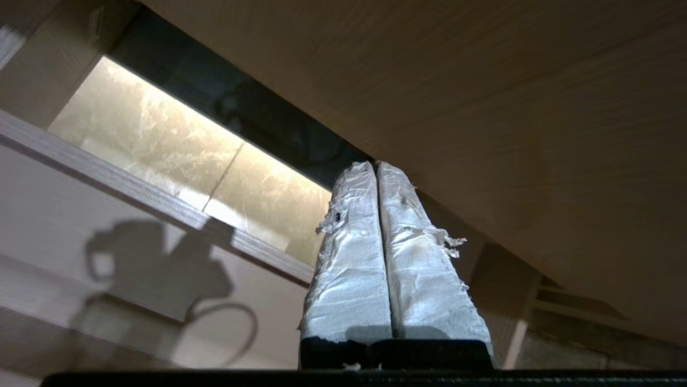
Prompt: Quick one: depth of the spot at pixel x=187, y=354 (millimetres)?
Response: About 426 mm.

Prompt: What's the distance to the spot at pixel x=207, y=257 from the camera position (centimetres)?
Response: About 43.4 cm.

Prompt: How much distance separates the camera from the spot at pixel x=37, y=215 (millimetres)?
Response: About 366 mm.

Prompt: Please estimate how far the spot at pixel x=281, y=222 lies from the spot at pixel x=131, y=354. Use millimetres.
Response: About 360 mm.

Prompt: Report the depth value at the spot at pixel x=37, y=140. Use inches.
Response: About 11.8 in.

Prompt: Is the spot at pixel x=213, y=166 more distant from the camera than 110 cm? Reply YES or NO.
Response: NO.

